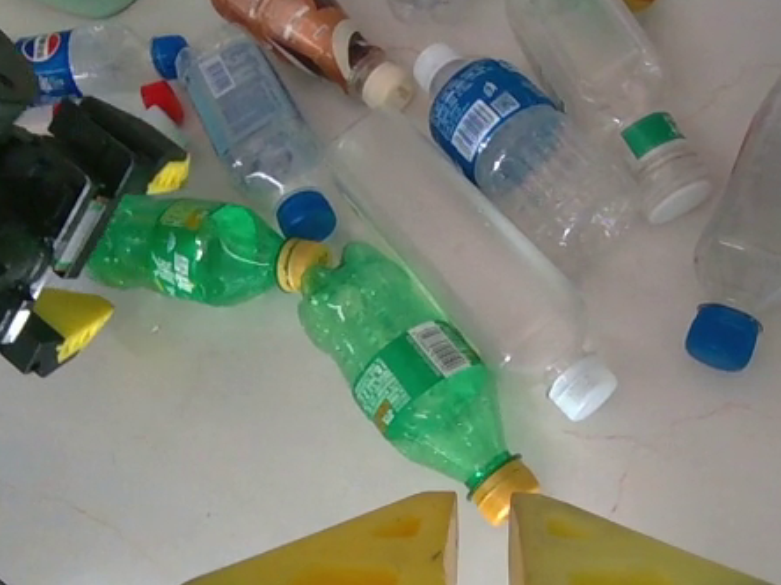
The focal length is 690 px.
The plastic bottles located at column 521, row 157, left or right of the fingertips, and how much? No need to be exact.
right 2 centimeters
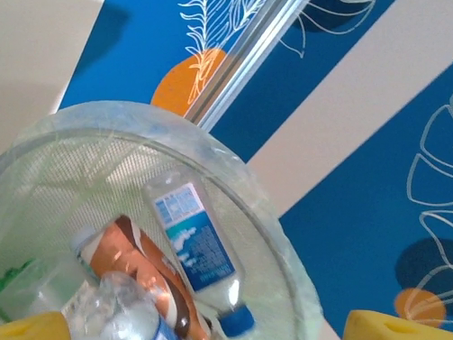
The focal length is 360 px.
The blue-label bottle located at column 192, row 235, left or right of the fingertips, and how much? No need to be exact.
left 1 centimeter
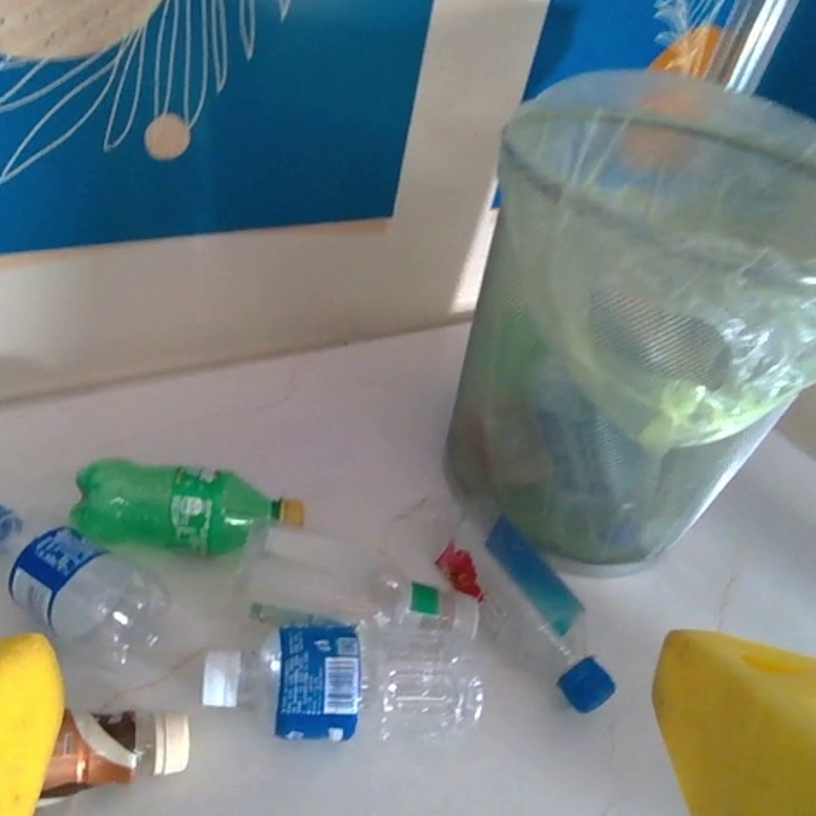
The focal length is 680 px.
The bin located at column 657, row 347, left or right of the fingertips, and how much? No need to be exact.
right 17 centimeters
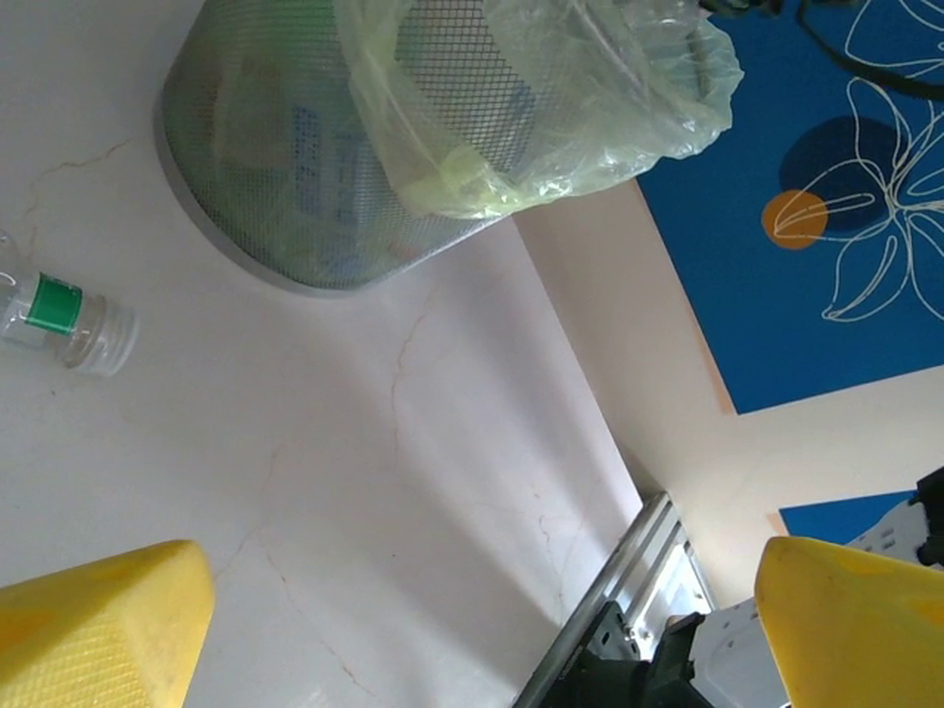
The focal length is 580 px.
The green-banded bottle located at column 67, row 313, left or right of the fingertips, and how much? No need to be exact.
left 20 centimeters
